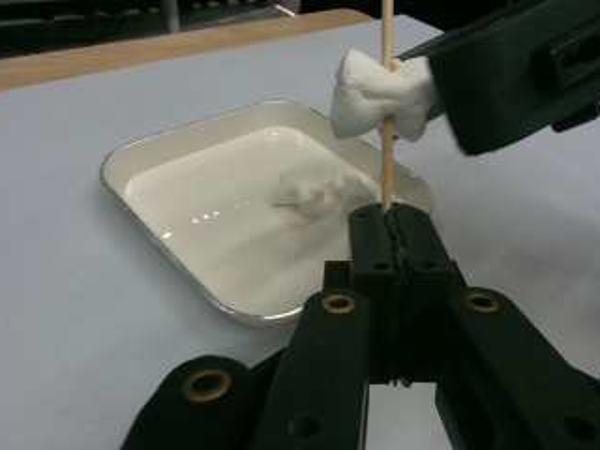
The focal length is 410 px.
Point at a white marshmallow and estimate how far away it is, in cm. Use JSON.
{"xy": [375, 92], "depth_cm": 11.6}
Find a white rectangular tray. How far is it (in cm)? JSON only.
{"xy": [190, 177], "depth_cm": 24.8}
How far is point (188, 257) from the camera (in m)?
0.204
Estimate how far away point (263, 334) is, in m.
0.183
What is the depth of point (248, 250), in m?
0.214
